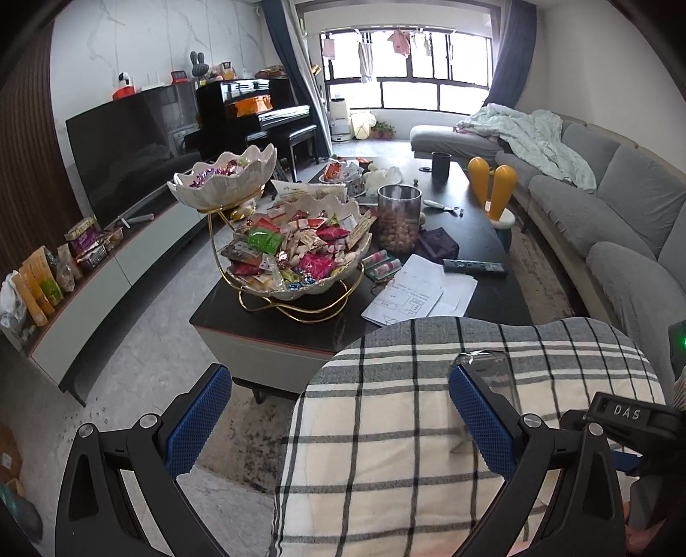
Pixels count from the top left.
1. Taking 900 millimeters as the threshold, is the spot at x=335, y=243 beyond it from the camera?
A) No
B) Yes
A) No
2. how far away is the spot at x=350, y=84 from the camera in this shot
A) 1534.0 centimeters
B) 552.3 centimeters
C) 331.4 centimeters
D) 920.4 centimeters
C) 331.4 centimeters
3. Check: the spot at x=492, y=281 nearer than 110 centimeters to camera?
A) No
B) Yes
B) Yes
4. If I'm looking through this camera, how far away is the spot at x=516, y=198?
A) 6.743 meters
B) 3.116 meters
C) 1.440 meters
C) 1.440 meters
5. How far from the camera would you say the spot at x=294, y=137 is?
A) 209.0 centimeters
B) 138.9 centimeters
A) 209.0 centimeters
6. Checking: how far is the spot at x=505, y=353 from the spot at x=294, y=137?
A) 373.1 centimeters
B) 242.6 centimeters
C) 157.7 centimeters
B) 242.6 centimeters
